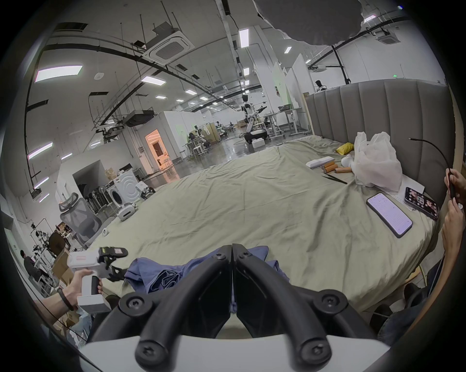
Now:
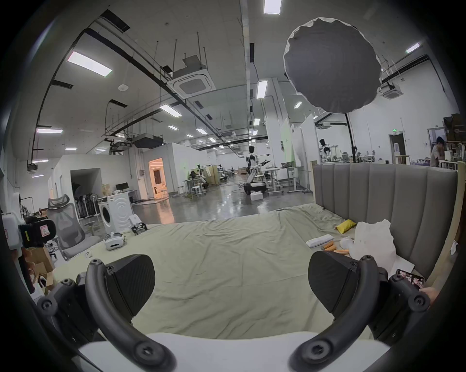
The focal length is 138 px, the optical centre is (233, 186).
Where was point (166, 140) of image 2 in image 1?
[157, 111]
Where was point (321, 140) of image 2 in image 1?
[317, 81]
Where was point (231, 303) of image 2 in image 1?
[234, 226]
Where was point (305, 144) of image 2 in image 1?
[300, 85]
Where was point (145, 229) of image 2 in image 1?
[153, 192]
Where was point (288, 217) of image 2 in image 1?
[287, 148]
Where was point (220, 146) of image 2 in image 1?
[214, 103]
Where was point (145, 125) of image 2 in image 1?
[132, 103]
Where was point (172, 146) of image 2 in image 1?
[164, 114]
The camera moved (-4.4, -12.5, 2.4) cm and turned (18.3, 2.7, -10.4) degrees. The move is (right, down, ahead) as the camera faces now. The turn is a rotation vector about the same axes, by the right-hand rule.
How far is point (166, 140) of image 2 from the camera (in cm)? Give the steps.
Match in image 1: (157, 111)
Lens distortion: too large to triangulate
Estimated depth ≈ 708.9 cm
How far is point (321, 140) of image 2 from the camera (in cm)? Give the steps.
Match in image 1: (317, 81)
Lens distortion: too large to triangulate
Estimated depth ≈ 414.3 cm
